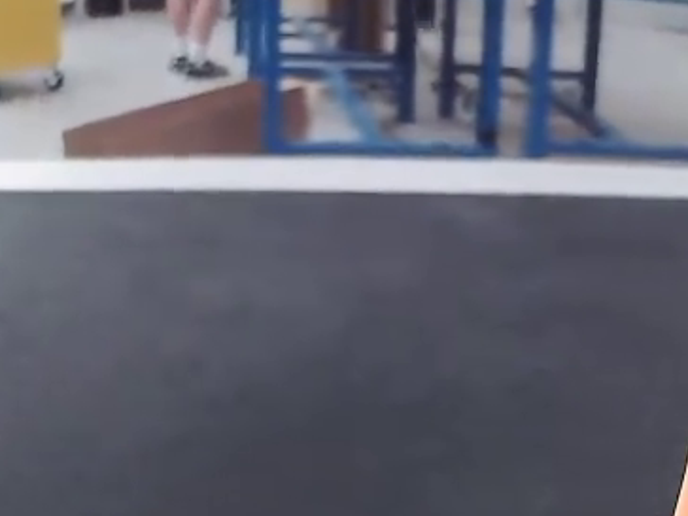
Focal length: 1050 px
Q: Please report how much more distance separates the camera from pixel (84, 195) than from pixel (293, 305). I need it in centimeters.
A: 20.3
Q: Figure out whether pixel (246, 110) or pixel (668, 55) is nearer the camera.
A: pixel (246, 110)
Q: is pixel (547, 239) closer than 40 cm to the camera
Reply YES or NO.
A: NO
Q: Give me the depth of pixel (634, 188). I need it in centimeters.
A: 106.0
